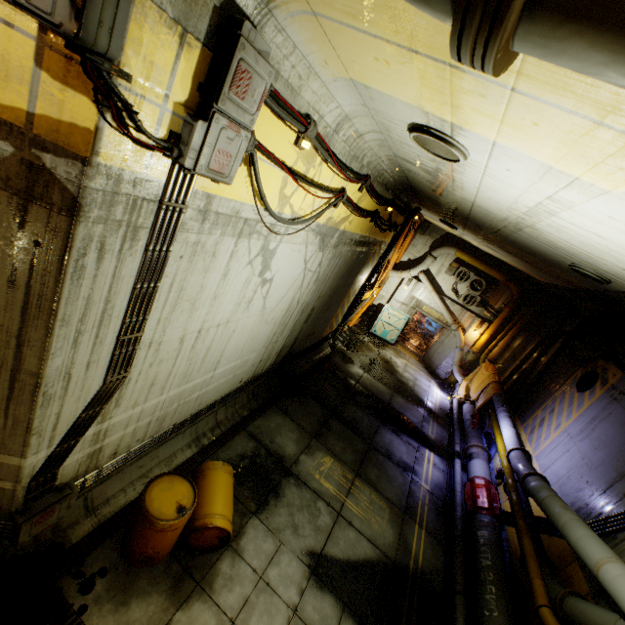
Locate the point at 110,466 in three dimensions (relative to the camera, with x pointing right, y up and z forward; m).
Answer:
(-3.18, -2.42, 4.93)

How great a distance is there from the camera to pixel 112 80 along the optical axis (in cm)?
211

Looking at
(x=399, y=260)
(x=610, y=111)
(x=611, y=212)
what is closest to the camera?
(x=610, y=111)

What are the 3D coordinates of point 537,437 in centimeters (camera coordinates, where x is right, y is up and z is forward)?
(772, -430, 1071)

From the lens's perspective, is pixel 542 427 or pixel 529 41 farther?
pixel 542 427

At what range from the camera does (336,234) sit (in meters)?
7.31

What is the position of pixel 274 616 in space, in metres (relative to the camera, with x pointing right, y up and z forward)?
(-0.60, -4.88, 5.02)

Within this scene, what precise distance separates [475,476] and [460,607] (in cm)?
443

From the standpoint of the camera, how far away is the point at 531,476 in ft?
25.3

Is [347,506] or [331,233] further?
[347,506]

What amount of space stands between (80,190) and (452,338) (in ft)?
61.5

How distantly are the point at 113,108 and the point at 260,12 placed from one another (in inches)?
60.6

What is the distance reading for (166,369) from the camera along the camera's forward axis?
4695 mm

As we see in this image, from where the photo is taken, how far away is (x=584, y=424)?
9.09 meters

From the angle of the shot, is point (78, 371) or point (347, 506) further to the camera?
point (347, 506)

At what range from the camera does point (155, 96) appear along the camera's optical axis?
238 centimetres

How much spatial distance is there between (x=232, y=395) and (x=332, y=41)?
7059mm

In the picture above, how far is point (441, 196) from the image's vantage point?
307 inches

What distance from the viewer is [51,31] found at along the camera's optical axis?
6.42 ft

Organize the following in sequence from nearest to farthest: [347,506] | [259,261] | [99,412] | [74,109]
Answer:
1. [74,109]
2. [99,412]
3. [259,261]
4. [347,506]

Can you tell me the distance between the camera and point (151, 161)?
2654mm

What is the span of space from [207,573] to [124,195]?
5.76 meters

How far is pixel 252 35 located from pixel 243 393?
24.7ft
